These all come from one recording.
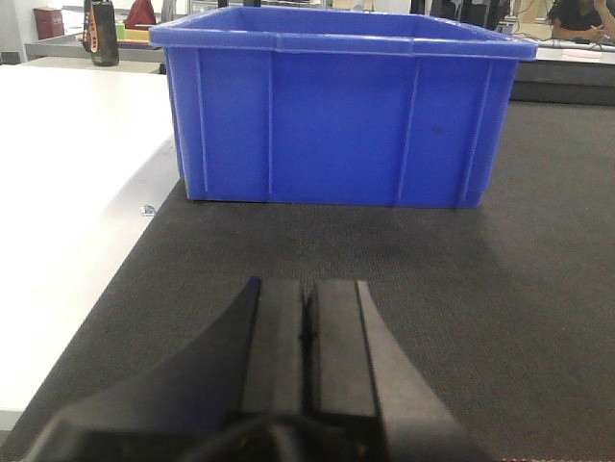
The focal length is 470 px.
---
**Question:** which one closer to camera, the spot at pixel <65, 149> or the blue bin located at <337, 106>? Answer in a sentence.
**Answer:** For the spot at pixel <65, 149> versus the blue bin located at <337, 106>, closer to the camera is the blue bin located at <337, 106>.

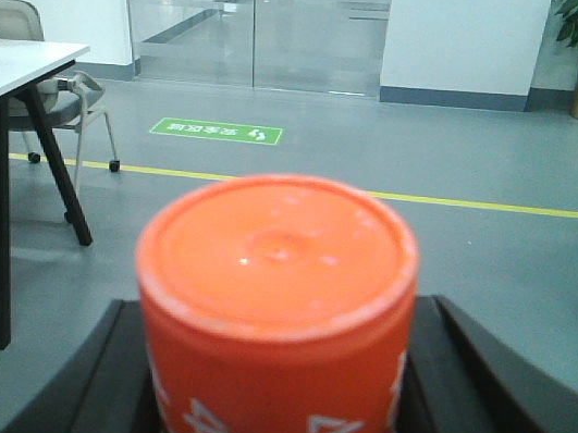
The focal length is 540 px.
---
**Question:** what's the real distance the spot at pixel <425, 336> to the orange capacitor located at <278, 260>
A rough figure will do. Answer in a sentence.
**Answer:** In the real scene, the spot at pixel <425, 336> and the orange capacitor located at <278, 260> are separated by 30 mm, point to point.

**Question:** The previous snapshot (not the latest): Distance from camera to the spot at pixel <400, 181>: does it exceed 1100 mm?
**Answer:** no

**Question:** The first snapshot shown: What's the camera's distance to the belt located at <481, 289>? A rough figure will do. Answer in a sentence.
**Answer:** The z-distance from the camera to the belt located at <481, 289> is 375 mm.

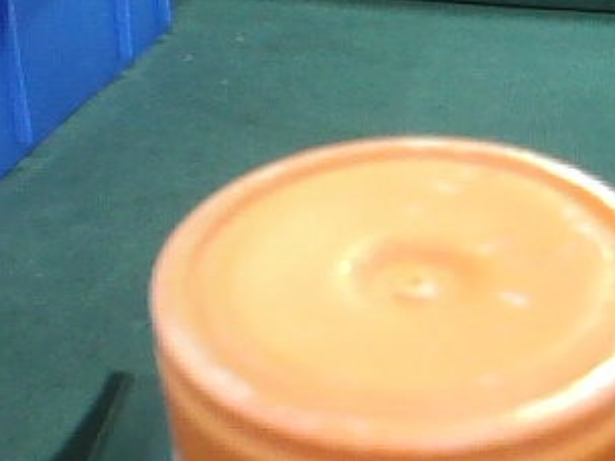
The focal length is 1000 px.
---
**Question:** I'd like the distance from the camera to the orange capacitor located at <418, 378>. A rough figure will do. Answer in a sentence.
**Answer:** From the viewpoint of this photo, the orange capacitor located at <418, 378> is 79 mm away.

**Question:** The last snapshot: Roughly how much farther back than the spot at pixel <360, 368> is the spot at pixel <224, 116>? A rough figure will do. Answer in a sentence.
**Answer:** The difference in camera distance, the spot at pixel <224, 116> minus the spot at pixel <360, 368>, is 775 mm.

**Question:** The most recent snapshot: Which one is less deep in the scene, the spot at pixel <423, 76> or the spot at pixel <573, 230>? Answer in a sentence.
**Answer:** Between the spot at pixel <423, 76> and the spot at pixel <573, 230>, the one more in the foreground is the spot at pixel <573, 230>.

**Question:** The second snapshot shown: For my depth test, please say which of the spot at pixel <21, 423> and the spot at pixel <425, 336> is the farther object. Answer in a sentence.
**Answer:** Looking at the spot at pixel <21, 423> and the spot at pixel <425, 336>, the one further back is the spot at pixel <425, 336>.

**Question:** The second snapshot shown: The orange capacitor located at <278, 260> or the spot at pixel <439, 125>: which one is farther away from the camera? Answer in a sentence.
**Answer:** Of the orange capacitor located at <278, 260> and the spot at pixel <439, 125>, the one with the larger depth is the spot at pixel <439, 125>.

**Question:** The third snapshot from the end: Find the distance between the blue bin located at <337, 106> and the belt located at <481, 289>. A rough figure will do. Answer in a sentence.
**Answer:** The vector from the blue bin located at <337, 106> to the belt located at <481, 289> has a length of 209 mm.

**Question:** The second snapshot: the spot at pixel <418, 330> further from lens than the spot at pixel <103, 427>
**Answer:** yes

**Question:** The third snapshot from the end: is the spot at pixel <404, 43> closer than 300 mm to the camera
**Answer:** no

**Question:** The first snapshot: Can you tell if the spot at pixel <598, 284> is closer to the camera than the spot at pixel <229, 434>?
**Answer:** no

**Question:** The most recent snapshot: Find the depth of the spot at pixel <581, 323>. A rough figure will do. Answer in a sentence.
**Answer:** Along the camera's viewing axis, the spot at pixel <581, 323> is 83 mm out.

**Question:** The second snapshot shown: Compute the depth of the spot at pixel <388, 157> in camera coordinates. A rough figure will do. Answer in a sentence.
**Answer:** The distance between the lens and the spot at pixel <388, 157> is 2933 mm.

